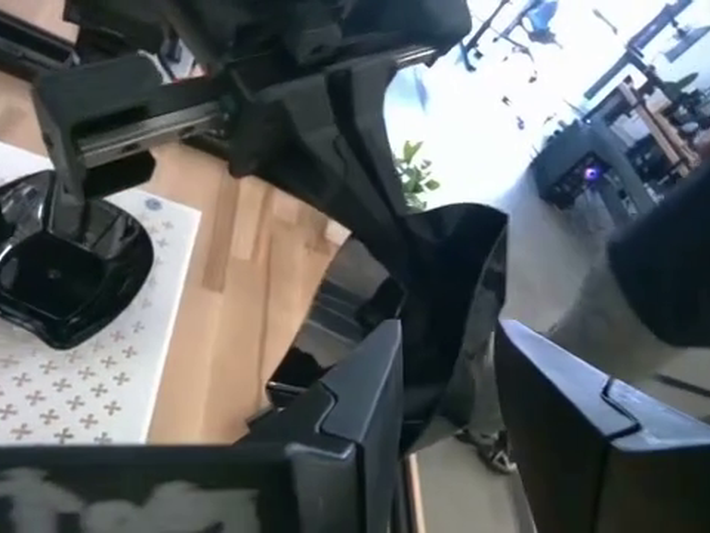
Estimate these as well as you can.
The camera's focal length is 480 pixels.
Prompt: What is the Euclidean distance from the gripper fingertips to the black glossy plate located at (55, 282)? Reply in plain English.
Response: From the end effector fingertips to the black glossy plate located at (55, 282) it is 22.8 cm.

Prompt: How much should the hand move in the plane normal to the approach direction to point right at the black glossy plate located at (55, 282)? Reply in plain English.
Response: The in-plane displacement from the gripper axis to the black glossy plate located at (55, 282) amounts to 18.9 cm to the left and 3.6 cm down.

